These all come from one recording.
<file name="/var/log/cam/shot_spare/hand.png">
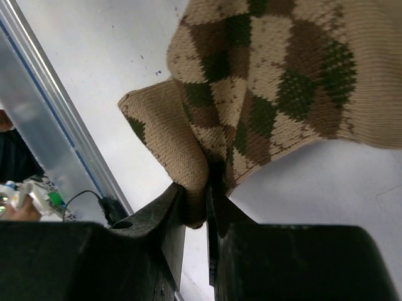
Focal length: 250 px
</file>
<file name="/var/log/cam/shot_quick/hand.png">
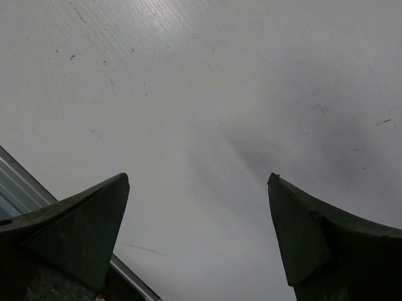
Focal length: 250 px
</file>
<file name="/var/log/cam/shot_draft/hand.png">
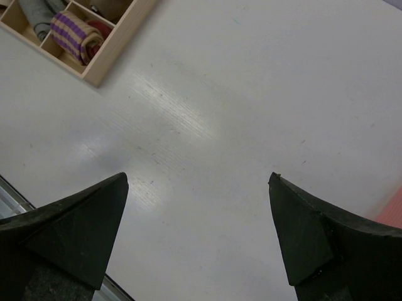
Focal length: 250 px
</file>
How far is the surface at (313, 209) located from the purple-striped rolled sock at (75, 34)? 19.5 in
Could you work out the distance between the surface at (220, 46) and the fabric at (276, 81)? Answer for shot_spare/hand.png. 1.1 in
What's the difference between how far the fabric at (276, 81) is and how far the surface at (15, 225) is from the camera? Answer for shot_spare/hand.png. 1.9 in
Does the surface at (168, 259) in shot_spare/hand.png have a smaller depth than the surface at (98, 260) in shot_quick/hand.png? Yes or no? yes
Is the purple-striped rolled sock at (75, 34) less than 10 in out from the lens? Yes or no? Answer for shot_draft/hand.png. no
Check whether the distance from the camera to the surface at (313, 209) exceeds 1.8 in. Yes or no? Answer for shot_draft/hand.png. yes
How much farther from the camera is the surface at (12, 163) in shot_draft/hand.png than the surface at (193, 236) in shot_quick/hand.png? 7.4 in
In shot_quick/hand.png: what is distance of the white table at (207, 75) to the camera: 8.1 in
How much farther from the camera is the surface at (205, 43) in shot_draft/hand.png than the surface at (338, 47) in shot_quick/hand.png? 12.0 in
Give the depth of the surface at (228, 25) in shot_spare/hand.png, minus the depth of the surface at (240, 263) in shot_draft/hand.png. -13.0 in
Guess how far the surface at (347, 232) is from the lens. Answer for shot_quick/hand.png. 2.6 in
